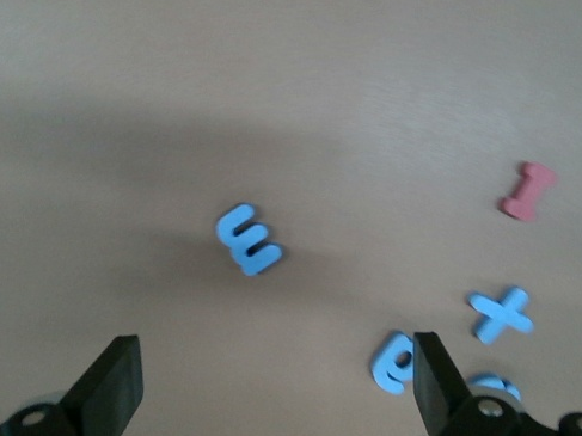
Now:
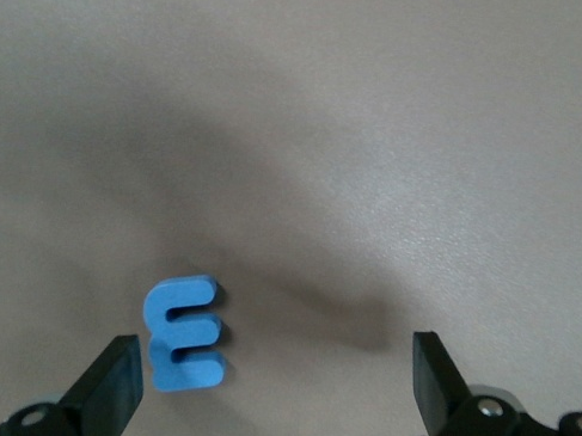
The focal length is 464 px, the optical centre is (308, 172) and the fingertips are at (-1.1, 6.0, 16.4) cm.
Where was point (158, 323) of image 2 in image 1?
[229, 238]
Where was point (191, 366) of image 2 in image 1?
[261, 254]
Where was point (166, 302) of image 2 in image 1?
[229, 225]
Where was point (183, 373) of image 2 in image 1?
[257, 259]
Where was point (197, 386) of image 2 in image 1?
[268, 262]
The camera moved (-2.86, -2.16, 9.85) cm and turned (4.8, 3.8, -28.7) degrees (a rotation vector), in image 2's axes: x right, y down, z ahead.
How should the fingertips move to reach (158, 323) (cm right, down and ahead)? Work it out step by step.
Same point in image 1: (229, 238)
Lens distortion: small
Without the rotation = (229, 238) rotated by (-4.8, -3.8, 28.7) degrees = (165, 223)
Shift in y = 223 - 323 = -100 px
Pixels from centre = 223 - 172 = 51 px
Depth = (focal length × move down - pixels from centre × move ahead) / shift = (464 × (-2.16) - 51 × 9.85) / (-100) = (-1002.24 - 502.35) / (-100) = -1504.59 / (-100) = 15.0 cm
Right of the camera = (x - centre x) × depth / focal length = (158 - 308) × 15.0 / 464 = -4.8 cm
Down from the camera = (y - centre y) × depth / focal length = (323 - 172) × 15.0 / 464 = 4.9 cm
Offset = (right, down, depth) - fingertips = (-4.8, 4.9, 15.0) - (-1.1, 6.0, 16.4) = (-3.7, -1.1, -1.4) cm
Would the fingertips close on that exact spot? maybe
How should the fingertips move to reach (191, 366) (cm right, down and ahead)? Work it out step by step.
Same point in image 1: (261, 254)
Lens distortion: small
Without the rotation = (261, 254) rotated by (-4.8, -3.8, 28.7) degrees = (186, 253)
Shift in y = 253 - 366 = -113 px
Pixels from centre = 253 - 172 = 81 px
Depth = (focal length × move down - pixels from centre × move ahead) / shift = (464 × (-2.16) - 81 × 9.85) / (-113) = (-1002.24 - 797.85) / (-113) = -1800.09 / (-113) = 15.9 cm
Right of the camera = (x - centre x) × depth / focal length = (191 - 308) × 15.9 / 464 = -4.0 cm
Down from the camera = (y - centre y) × depth / focal length = (366 - 172) × 15.9 / 464 = 6.6 cm
Offset = (right, down, depth) - fingertips = (-4.0, 6.6, 15.9) - (-1.1, 6.0, 16.4) = (-2.9, 0.6, -0.5) cm
Would the fingertips close on that exact spot? maybe
